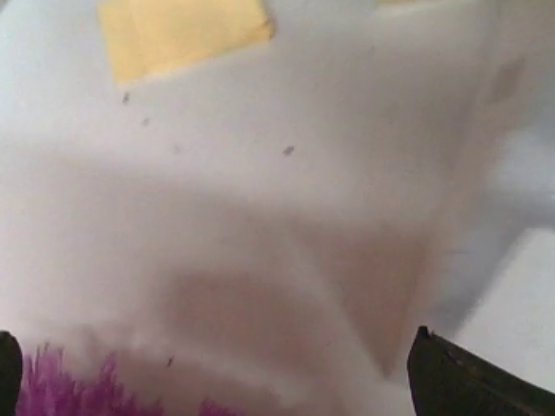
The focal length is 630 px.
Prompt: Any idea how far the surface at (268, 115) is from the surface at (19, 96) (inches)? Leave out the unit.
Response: 4.6

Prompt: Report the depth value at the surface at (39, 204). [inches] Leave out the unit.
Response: 10.1

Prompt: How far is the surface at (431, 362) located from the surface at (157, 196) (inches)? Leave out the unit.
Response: 5.9

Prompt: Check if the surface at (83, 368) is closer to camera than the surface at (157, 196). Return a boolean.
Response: True

